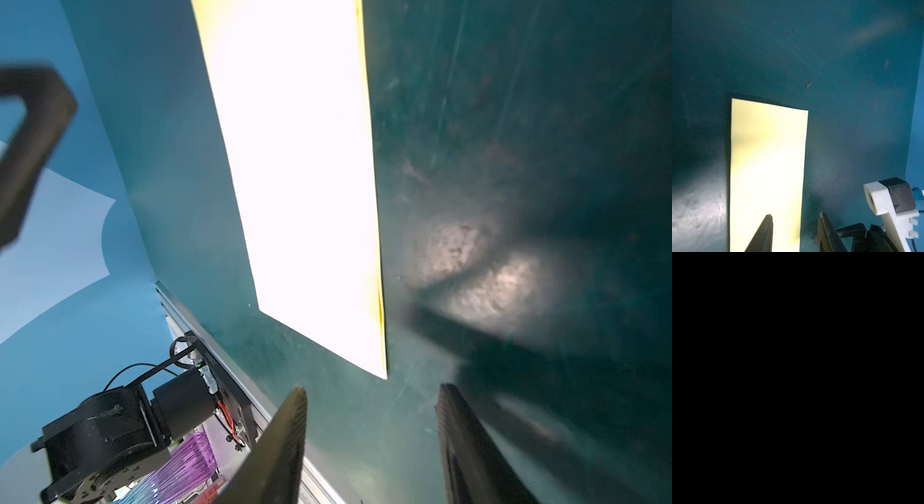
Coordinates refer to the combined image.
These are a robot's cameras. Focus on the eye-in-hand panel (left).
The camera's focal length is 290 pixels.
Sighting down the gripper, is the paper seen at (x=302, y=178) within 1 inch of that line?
nope
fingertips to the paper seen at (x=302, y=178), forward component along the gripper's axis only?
Something like 2.3 inches.
